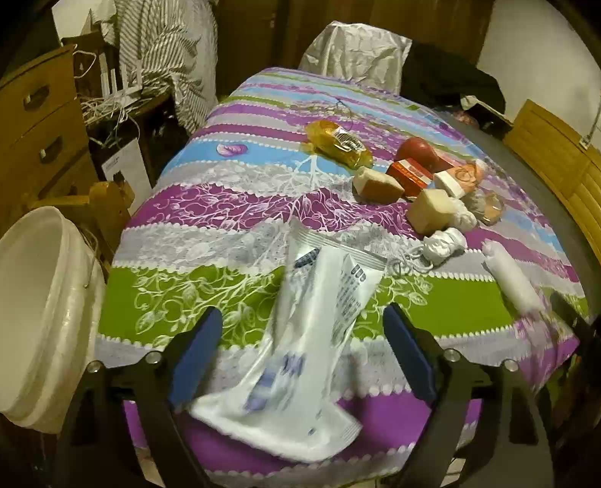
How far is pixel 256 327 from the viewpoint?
134 mm

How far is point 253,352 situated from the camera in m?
0.12

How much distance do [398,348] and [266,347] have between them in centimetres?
7.5

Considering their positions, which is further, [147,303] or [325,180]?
[325,180]

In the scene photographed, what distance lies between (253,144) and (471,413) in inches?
15.66

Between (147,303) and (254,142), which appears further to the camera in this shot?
(254,142)

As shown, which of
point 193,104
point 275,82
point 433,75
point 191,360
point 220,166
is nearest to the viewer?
point 191,360

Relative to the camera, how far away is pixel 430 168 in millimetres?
331

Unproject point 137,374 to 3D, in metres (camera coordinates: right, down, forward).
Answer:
(-0.055, 0.043, 0.055)

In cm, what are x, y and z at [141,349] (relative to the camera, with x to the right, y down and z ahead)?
(-9.9, 6.4, 10.9)

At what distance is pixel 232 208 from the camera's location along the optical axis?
0.21m

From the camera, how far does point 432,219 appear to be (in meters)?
0.22

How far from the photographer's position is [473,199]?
273 mm

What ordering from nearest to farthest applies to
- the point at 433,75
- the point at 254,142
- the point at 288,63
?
the point at 254,142 → the point at 433,75 → the point at 288,63

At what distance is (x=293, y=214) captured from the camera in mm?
206

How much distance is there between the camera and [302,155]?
0.31 m

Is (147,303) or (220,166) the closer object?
(147,303)

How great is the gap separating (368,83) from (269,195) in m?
1.53

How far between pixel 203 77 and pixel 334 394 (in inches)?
68.85

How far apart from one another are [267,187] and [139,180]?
3.042ft

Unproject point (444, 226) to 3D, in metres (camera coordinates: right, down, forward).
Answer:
(0.159, -0.021, 0.224)

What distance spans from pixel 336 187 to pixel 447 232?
0.13 m

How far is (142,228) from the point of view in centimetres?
18.0
